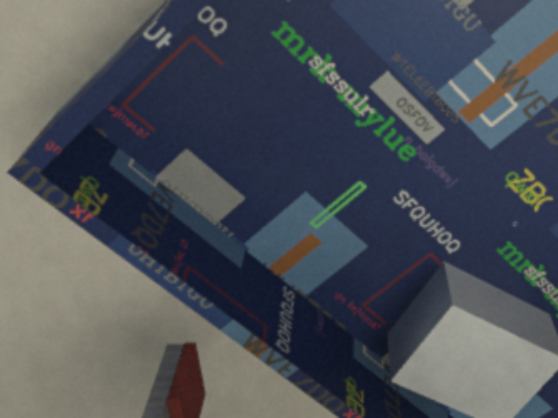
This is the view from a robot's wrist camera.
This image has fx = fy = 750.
Give me the depth of the block located at <473, 347>. I'd estimate 0.163 m.
Estimate depth: the tray located at <520, 140>. I'd say 0.153 m.
Is the distance from the camera to the spot at pixel <80, 392> greater than the distance to the spot at pixel <270, 303>? Return a boolean. true
Estimate the depth separation of the spot at pixel <330, 250> relative to the spot at pixel <357, 4>. Looks like 0.030 m.
Depth estimate for the spot at pixel <199, 45>, please. Around 0.148 m.
If I drew a straight line from the tray located at <520, 140> to the spot at pixel <80, 392>, how long would it be? ~0.127 m
Estimate the distance that separates the block located at <473, 347> and the spot at pixel <357, 4>. Approximately 0.078 m.
